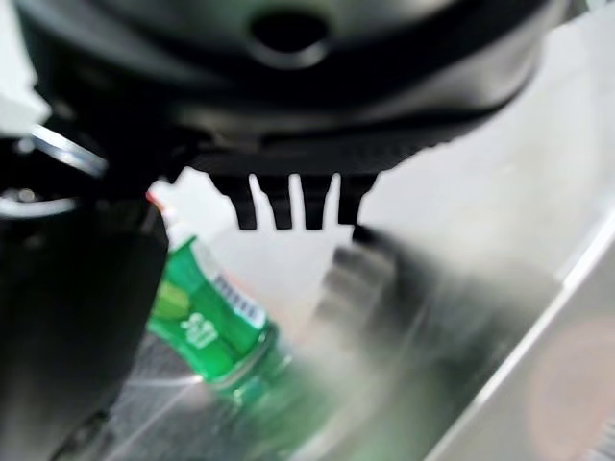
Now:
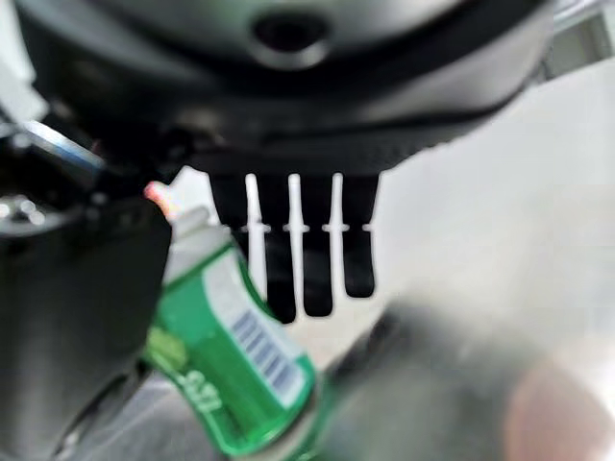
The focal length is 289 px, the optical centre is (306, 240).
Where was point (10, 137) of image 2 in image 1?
on the gripper
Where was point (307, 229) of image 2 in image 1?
[274, 216]
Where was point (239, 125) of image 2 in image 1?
on the gripper
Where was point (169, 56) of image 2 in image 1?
on the gripper
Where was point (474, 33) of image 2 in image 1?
on the gripper
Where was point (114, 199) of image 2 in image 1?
on the gripper
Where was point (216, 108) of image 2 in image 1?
on the gripper
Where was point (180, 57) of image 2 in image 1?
on the gripper
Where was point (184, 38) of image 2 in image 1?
on the gripper
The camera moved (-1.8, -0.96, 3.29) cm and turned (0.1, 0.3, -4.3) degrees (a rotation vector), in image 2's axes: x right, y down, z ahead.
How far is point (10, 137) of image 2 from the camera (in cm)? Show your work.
Match in image 1: it moves with the camera, so can't triangulate
Depth by eye ≈ 5.6 cm
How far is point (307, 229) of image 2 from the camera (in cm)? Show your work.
Match in image 1: (274, 216)
Lens distortion: small
Corrected for the turn = (274, 216) rotated by (-0.1, -0.3, 4.3) degrees = (274, 214)
Shift in x = 274 − 307 = -33 px
Pixels from centre = 274 − 306 = -32 px
Depth = (focal length × move right − pixels from centre × move ahead) ÷ shift = (289 × (-1.8) − (-32) × 3.29) ÷ (-33) = (-520.2 − (-105.28)) ÷ (-33) = -414.92 ÷ (-33) = 12.6 cm
